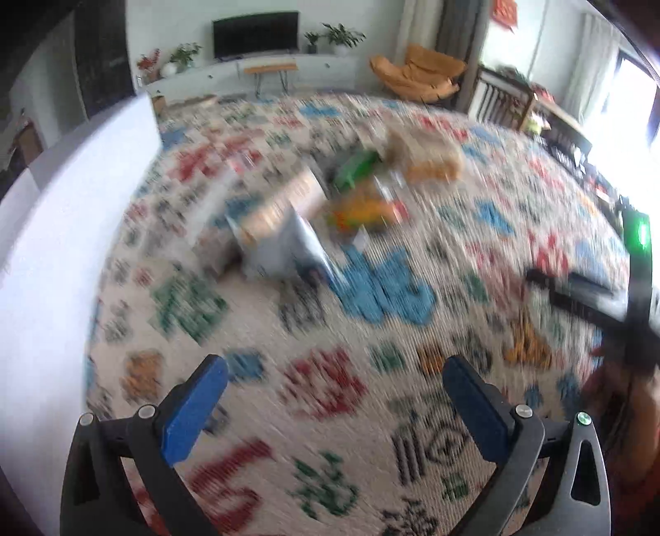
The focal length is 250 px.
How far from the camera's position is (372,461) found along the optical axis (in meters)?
0.117

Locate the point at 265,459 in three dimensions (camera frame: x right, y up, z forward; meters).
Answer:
(-0.037, -0.097, 0.113)

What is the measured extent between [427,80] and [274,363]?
2280mm

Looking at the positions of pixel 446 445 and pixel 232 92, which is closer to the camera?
pixel 446 445

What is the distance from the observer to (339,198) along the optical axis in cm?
20.9

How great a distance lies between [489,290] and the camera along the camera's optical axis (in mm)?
187

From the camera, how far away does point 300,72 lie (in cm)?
188.1

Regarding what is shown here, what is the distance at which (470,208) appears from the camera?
0.816ft

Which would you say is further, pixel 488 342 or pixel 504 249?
pixel 504 249

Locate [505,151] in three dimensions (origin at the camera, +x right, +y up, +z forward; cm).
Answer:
(37.0, 28.4, 39.9)

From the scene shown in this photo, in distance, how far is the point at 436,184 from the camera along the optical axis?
0.266 metres

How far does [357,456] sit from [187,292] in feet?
0.520

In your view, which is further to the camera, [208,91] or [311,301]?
[208,91]

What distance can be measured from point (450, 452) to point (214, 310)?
0.592 feet

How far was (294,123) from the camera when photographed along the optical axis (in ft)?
1.094

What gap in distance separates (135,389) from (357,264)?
0.616 feet

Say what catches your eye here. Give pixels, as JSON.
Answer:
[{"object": "white board", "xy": [62, 231]}]

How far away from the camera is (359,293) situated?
17.7 cm
